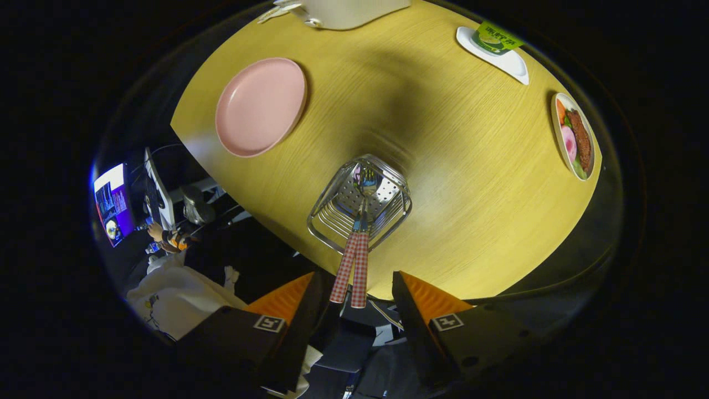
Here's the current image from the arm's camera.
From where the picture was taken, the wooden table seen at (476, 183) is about 21.9cm away.
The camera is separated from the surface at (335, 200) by 26.2cm.
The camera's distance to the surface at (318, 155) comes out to 24.8cm.
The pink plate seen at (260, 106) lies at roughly 22.3cm from the camera.
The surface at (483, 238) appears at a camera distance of 24.7cm.
